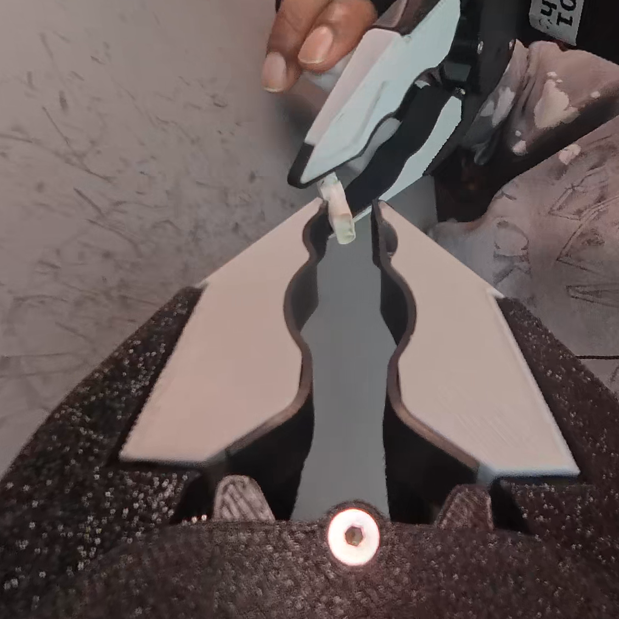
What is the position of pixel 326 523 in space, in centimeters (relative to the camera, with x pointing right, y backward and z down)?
(0.3, -5.8, 2.5)

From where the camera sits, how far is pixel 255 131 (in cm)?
24.1

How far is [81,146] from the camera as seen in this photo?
168 millimetres

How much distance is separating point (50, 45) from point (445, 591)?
8.45 inches

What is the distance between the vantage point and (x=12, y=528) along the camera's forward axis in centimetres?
6.4

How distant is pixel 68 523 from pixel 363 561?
1.49 inches

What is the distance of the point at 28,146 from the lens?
15.5 centimetres

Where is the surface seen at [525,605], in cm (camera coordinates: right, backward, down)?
(2.3, -4.9, 3.0)

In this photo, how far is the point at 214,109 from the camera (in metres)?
0.22

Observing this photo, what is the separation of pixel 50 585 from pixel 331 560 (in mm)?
32

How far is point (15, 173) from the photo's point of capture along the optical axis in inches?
5.88

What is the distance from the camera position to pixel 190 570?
0.179 feet

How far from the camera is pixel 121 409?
3.02 inches

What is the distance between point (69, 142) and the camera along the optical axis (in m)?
0.17

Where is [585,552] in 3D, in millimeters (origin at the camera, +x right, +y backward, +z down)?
(34, -56, 29)
